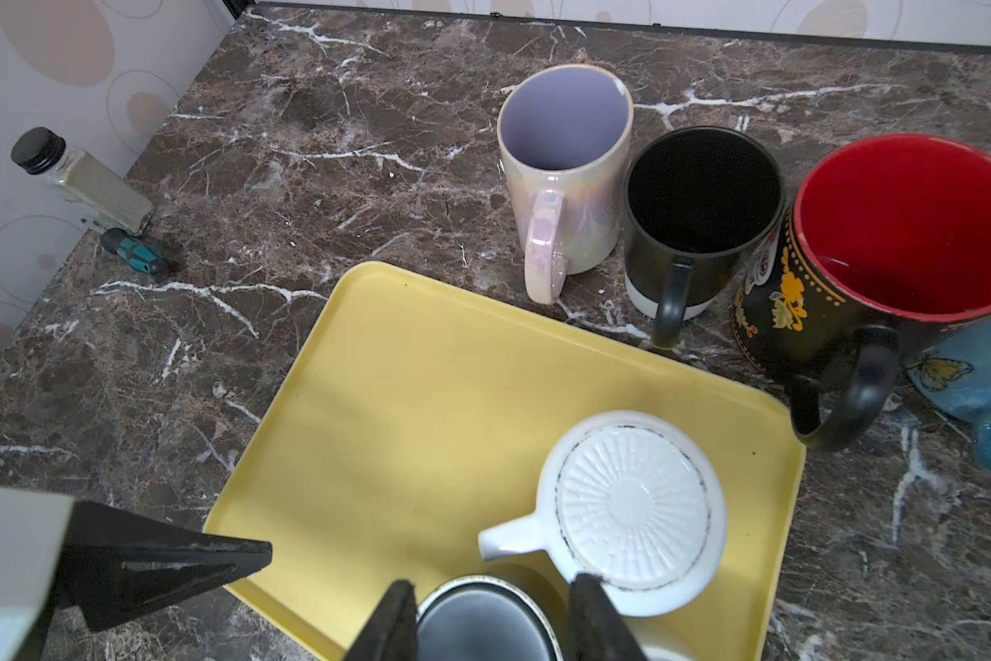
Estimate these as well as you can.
**Question:** Panning a tight window horizontally from the red-lined mug @ <909, 244> toward the black mug @ <703, 181>: is that a pan to the left or right?
**Answer:** left

**Question:** Would a rightward swipe starting at the black mug @ <703, 181>, as seen by the camera, head toward the red-lined mug @ <909, 244>?
**Answer:** yes

